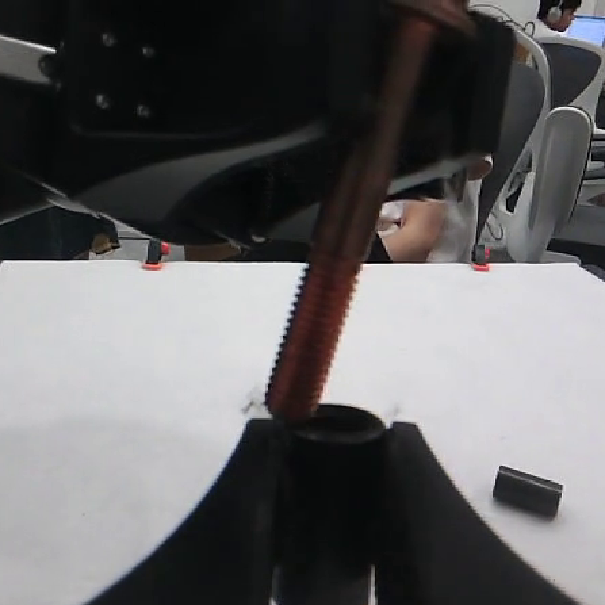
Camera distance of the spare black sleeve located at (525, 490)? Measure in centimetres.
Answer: 34.8 cm from the camera.
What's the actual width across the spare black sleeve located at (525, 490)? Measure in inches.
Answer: 0.8 in, roughly.
